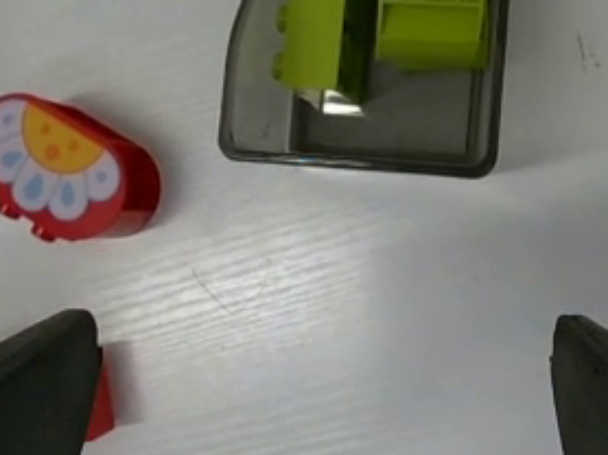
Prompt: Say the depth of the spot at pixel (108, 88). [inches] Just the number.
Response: 12.9

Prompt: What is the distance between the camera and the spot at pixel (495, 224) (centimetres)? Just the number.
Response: 29.7

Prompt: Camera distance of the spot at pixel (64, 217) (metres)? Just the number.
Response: 0.298

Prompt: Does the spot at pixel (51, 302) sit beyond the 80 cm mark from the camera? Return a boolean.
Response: false

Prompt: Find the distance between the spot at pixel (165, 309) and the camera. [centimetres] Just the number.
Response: 32.3

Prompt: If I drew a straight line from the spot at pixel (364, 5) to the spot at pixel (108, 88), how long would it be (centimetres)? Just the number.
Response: 10.4

